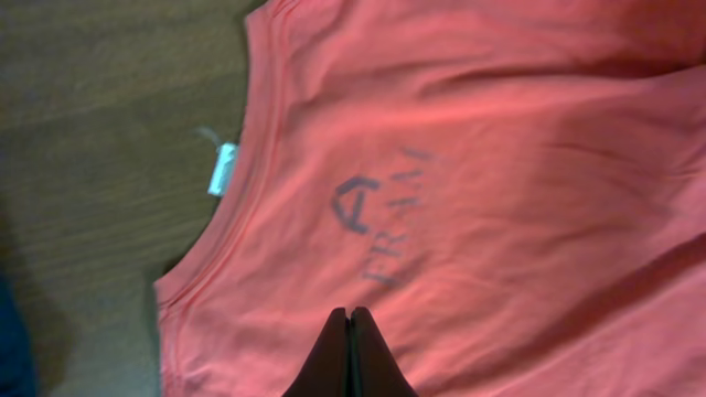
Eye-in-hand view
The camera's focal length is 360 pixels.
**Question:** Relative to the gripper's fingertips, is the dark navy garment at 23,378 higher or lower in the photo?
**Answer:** Lower.

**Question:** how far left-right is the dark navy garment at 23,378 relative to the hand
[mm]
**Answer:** 188 millimeters left.

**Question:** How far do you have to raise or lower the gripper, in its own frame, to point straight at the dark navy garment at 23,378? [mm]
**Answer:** 109 millimeters down.

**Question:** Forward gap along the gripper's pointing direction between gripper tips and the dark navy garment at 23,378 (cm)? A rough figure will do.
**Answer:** 7 centimeters.

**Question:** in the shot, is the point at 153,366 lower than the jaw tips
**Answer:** Yes.

